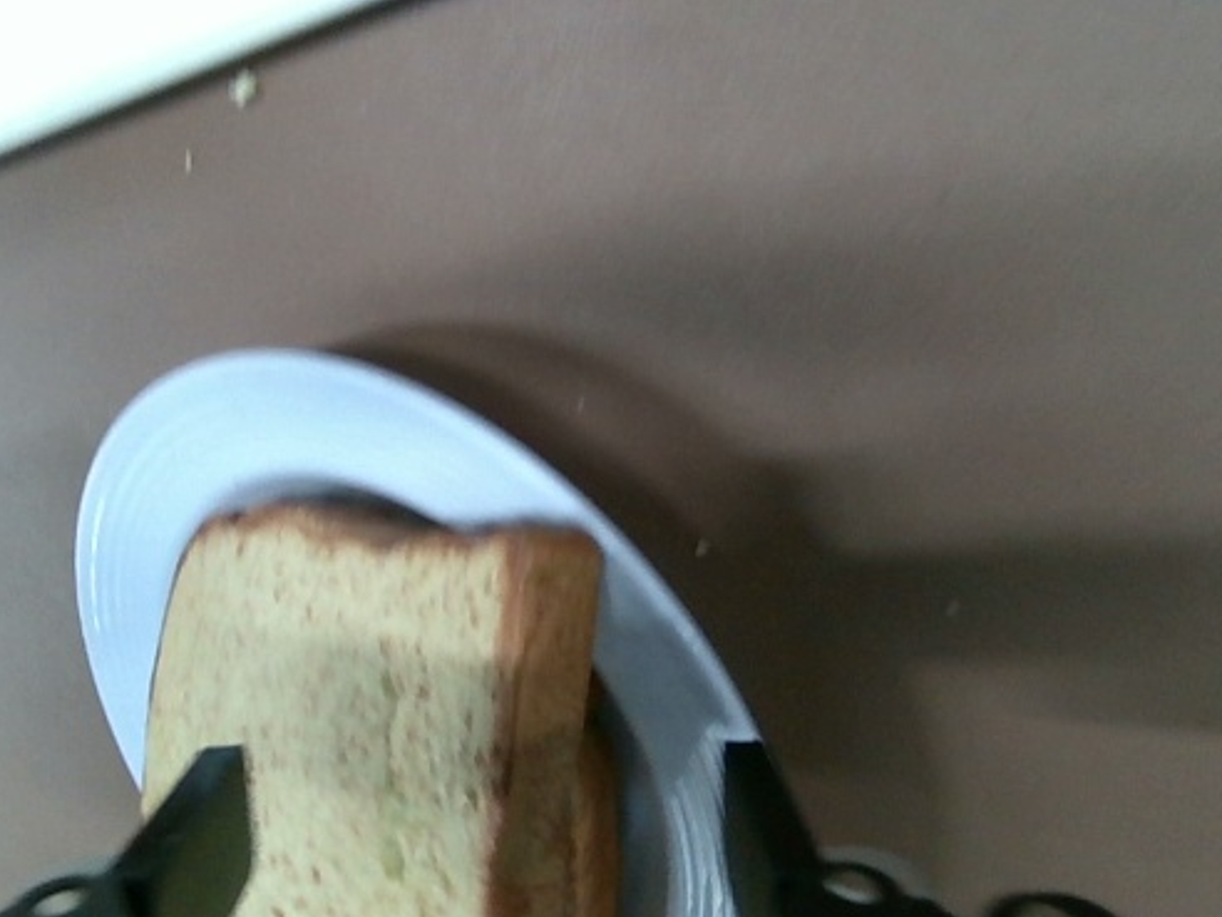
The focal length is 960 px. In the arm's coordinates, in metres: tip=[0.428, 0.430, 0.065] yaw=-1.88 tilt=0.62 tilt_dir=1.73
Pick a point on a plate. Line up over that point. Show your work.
Plate: at (242, 428)
Going straight down, the gripper lands at: (499, 757)
Gap right in the image ~ -0.092 m
Gap up in the image ~ 0.032 m
Image right, in the arm's axes = (cos(yaw), sin(yaw)) = (cos(-1.88), sin(-1.88)) = (-0.304, -0.953)
Image up, in the arm's axes = (-sin(yaw), cos(yaw)) = (0.953, -0.304)
Move = gap right * image right + gap up * image up = -0.092 * (-0.304, -0.953) + 0.032 * (0.953, -0.304) = (0.058, 0.078) m
Goal = tip + move = (0.428, 0.430) + (0.058, 0.078) = (0.486, 0.508) m
Length of the move = sqrt(0.058**2 + 0.078**2) = 0.097 m
Lined up before moving (within 0.02 m)? 0.097 >= 0.02, so no
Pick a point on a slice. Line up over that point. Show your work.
Slice: at (391, 667)
Going straight down, the gripper lands at: (499, 757)
Gap right in the image ~ -0.027 m
Gap up in the image ~ 0.006 m
Image right, in the arm's axes = (cos(yaw), sin(yaw)) = (cos(-1.88), sin(-1.88)) = (-0.304, -0.953)
Image up, in the arm's axes = (-sin(yaw), cos(yaw)) = (0.953, -0.304)
Move = gap right * image right + gap up * image up = -0.027 * (-0.304, -0.953) + 0.006 * (0.953, -0.304) = (0.014, 0.024) m
Goal = tip + move = (0.428, 0.430) + (0.014, 0.024) = (0.442, 0.454) m
Length of the move = sqrt(0.014**2 + 0.024**2) = 0.028 m
Lined up before moving (within 0.02 m)? 0.028 >= 0.02, so no
